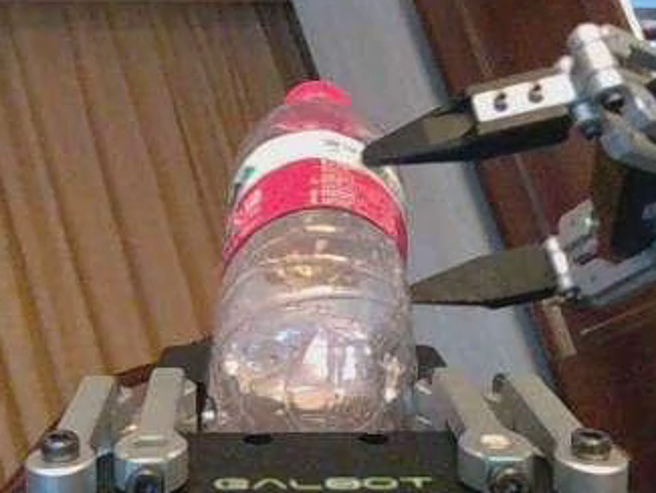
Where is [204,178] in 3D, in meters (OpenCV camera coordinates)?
(-0.445, -0.245, 2.835)

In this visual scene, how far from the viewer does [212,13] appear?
3.068m

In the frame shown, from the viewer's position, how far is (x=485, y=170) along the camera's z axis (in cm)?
223.1

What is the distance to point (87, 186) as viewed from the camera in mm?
2534

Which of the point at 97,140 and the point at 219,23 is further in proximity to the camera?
the point at 219,23

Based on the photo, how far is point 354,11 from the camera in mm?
2556

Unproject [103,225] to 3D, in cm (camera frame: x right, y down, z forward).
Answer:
(-72.8, -6.9, 253.8)

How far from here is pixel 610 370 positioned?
228.2 centimetres

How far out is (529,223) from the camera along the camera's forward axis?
229.3cm

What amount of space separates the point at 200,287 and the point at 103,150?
22.27 inches

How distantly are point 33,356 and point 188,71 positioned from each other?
1.211 meters

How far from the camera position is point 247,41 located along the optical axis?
3.135 metres

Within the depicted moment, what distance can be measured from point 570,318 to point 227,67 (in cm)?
159.3

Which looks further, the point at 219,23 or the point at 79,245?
the point at 219,23

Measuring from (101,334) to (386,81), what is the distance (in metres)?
1.190

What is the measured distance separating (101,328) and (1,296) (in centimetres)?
32.9

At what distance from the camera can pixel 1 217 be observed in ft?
7.634

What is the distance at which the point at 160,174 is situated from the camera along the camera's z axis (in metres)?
2.723

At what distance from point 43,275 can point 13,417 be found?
0.422 m

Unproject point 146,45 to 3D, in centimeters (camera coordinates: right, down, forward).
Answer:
(-66.5, -73.6, 282.4)

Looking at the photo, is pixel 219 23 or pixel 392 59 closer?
pixel 392 59
